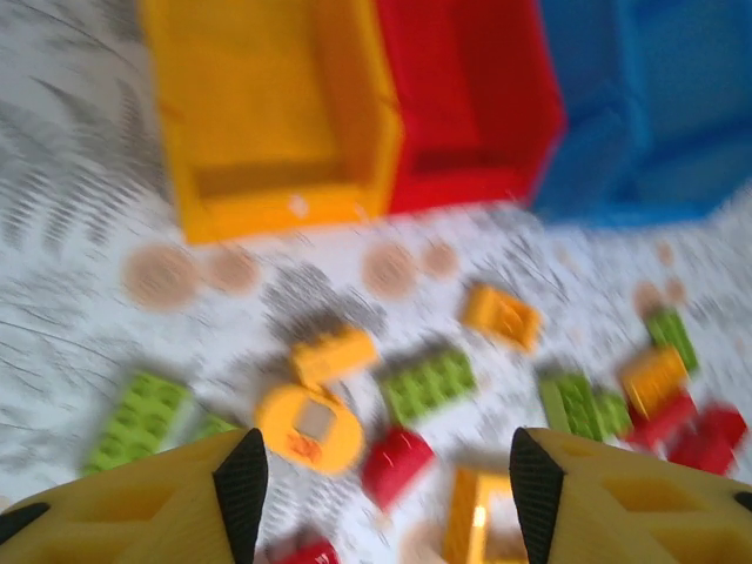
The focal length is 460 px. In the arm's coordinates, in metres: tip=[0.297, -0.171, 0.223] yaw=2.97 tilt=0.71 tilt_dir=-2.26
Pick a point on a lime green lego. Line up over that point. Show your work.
Lime green lego: pixel (421, 388)
Spot straight below the gripper: (254, 386)
Offset right in the picture: about 0.105 m
Offset up in the picture: about -0.003 m
Picture right, in the arm's axes = (cos(yaw), sin(yaw)) = (cos(2.97), sin(2.97)) = (-0.985, 0.171)
Picture up, in the arm's axes = (-sin(yaw), cos(yaw)) = (-0.171, -0.985)
Move = offset right * picture right + offset up * picture up = 0.105 * (-0.985, 0.171) + (-0.003) * (-0.171, -0.985) = (-0.103, 0.021) m
Target = tip + move = (0.297, -0.171) + (-0.103, 0.021) = (0.194, -0.150) m
Length of the move = sqrt((-0.103)^2 + 0.021^2) = 0.105 m
Already lined up (within 0.02 m)? 0.105 >= 0.02, so no
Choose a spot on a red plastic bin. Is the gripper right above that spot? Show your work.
Red plastic bin: pixel (482, 108)
Spot straight below the gripper: (254, 386)
Offset right in the picture: about 0.161 m
Offset up in the picture: about 0.206 m
Picture right, in the arm's axes = (cos(yaw), sin(yaw)) = (cos(2.97), sin(2.97)) = (-0.985, 0.171)
Picture up, in the arm's axes = (-sin(yaw), cos(yaw)) = (-0.171, -0.985)
Move = offset right * picture right + offset up * picture up = 0.161 * (-0.985, 0.171) + 0.206 * (-0.171, -0.985) = (-0.194, -0.175) m
Target = tip + move = (0.297, -0.171) + (-0.194, -0.175) = (0.103, -0.346) m
Length of the move = sqrt((-0.194)^2 + (-0.175)^2) = 0.261 m
Lined up (within 0.02 m)? 0.261 >= 0.02, so no
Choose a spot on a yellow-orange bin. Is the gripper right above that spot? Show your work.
Yellow-orange bin: pixel (277, 99)
Spot straight below the gripper: (254, 386)
Offset right in the picture: about 0.008 m
Offset up in the picture: about 0.188 m
Picture right, in the arm's axes = (cos(yaw), sin(yaw)) = (cos(2.97), sin(2.97)) = (-0.985, 0.171)
Picture up, in the arm's axes = (-sin(yaw), cos(yaw)) = (-0.171, -0.985)
Move = offset right * picture right + offset up * picture up = 0.008 * (-0.985, 0.171) + 0.188 * (-0.171, -0.985) = (-0.040, -0.184) m
Target = tip + move = (0.297, -0.171) + (-0.040, -0.184) = (0.257, -0.355) m
Length of the move = sqrt((-0.040)^2 + (-0.184)^2) = 0.188 m
Lined up (within 0.02 m)? 0.188 >= 0.02, so no
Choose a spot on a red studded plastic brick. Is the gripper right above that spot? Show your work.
Red studded plastic brick: pixel (397, 457)
Spot straight below the gripper: (254, 386)
Offset right in the picture: about 0.084 m
Offset up in the picture: about -0.044 m
Picture right, in the arm's axes = (cos(yaw), sin(yaw)) = (cos(2.97), sin(2.97)) = (-0.985, 0.171)
Picture up, in the arm's axes = (-sin(yaw), cos(yaw)) = (-0.171, -0.985)
Move = offset right * picture right + offset up * picture up = 0.084 * (-0.985, 0.171) + (-0.044) * (-0.171, -0.985) = (-0.075, 0.058) m
Target = tip + move = (0.297, -0.171) + (-0.075, 0.058) = (0.222, -0.113) m
Length of the move = sqrt((-0.075)^2 + 0.058^2) = 0.095 m
Lined up (within 0.02 m)? 0.095 >= 0.02, so no
